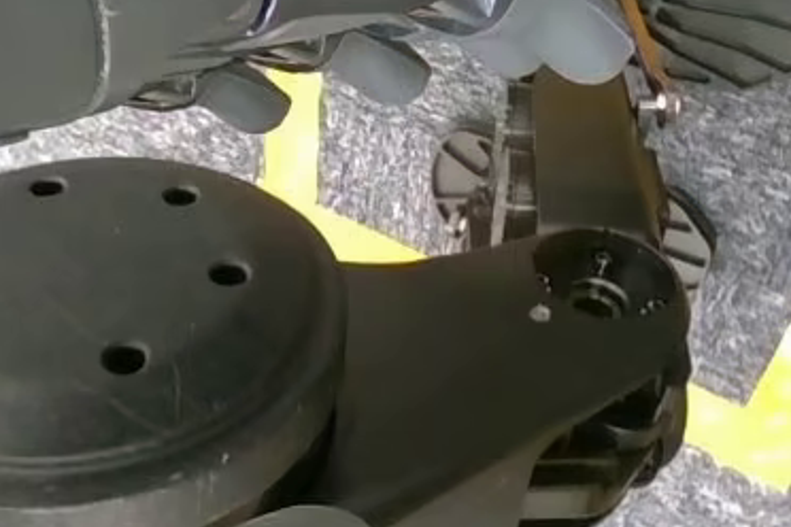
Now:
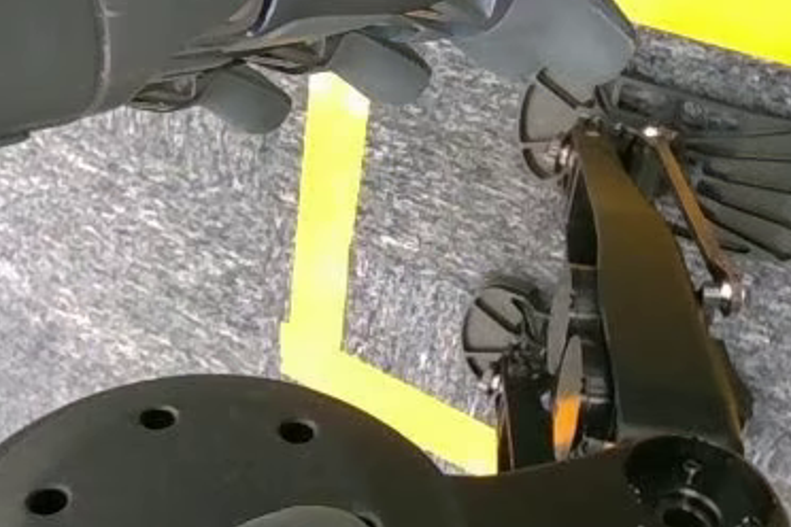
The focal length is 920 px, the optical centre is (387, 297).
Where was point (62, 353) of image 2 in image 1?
hidden
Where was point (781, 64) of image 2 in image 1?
out of view
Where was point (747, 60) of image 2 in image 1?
out of view
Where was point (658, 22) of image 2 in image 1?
out of view
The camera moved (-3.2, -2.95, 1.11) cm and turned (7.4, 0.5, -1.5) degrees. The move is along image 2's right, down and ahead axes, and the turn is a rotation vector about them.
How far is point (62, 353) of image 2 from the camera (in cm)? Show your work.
Same point in image 1: hidden, so can't triangulate
Depth: about 121.6 cm
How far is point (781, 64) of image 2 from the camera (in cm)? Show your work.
Same point in image 1: out of view, so can't triangulate
Depth: about 59.7 cm
